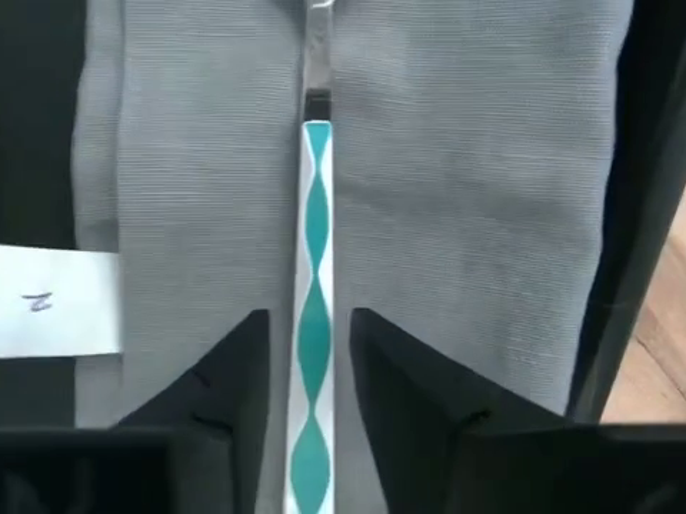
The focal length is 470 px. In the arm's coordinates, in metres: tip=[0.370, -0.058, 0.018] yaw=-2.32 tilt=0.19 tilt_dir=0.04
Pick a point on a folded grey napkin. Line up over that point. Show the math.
Folded grey napkin: pixel (466, 214)
Spot straight below the gripper: (322, 320)
Offset right in the image ≈ 0.034 m
Offset up in the image ≈ 0.026 m
Image right, in the arm's axes = (cos(yaw), sin(yaw)) = (cos(-2.32), sin(-2.32)) = (-0.681, -0.732)
Image up, in the arm's axes = (-sin(yaw), cos(yaw)) = (0.732, -0.681)
Move = offset right × image right + offset up × image up = 0.034 × (-0.681, -0.732) + 0.026 × (0.732, -0.681) = (-0.004, -0.043) m
New position = tip + move = (0.370, -0.058) + (-0.004, -0.043) = (0.366, -0.101) m
Distance to move = √((-0.004)² + (-0.043)²) = 0.043 m
Lined up before the move (within 0.02 m)? 0.043 ≥ 0.02, so no
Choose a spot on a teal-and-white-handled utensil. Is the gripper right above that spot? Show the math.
Teal-and-white-handled utensil: pixel (312, 356)
Spot straight below the gripper: (322, 320)
Offset right in the image ≈ -0.002 m
Offset up in the image ≈ -0.010 m
Image right, in the arm's axes = (cos(yaw), sin(yaw)) = (cos(-2.32), sin(-2.32)) = (-0.681, -0.732)
Image up, in the arm's axes = (-sin(yaw), cos(yaw)) = (0.732, -0.681)
Move = offset right × image right + offset up × image up = -0.002 × (-0.681, -0.732) + (-0.010) × (0.732, -0.681) = (-0.006, 0.008) m
New position = tip + move = (0.370, -0.058) + (-0.006, 0.008) = (0.364, -0.050) m
Distance to move = √((-0.006)² + 0.008²) = 0.010 m
Lined up (within 0.02 m)? 0.010 < 0.02, so yes
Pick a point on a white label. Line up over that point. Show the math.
White label: pixel (22, 299)
Spot straight below the gripper: (322, 320)
Offset right in the image ≈ -0.072 m
Offset up in the image ≈ 0.005 m
Image right, in the arm's axes = (cos(yaw), sin(yaw)) = (cos(-2.32), sin(-2.32)) = (-0.681, -0.732)
Image up, in the arm's axes = (-sin(yaw), cos(yaw)) = (0.732, -0.681)
Move = offset right × image right + offset up × image up = -0.072 × (-0.681, -0.732) + 0.005 × (0.732, -0.681) = (0.053, 0.049) m
New position = tip + move = (0.370, -0.058) + (0.053, 0.049) = (0.423, -0.009) m
Distance to move = √(0.053² + 0.049²) = 0.072 m
Lined up before the move (within 0.02 m)? 0.072 ≥ 0.02, so no
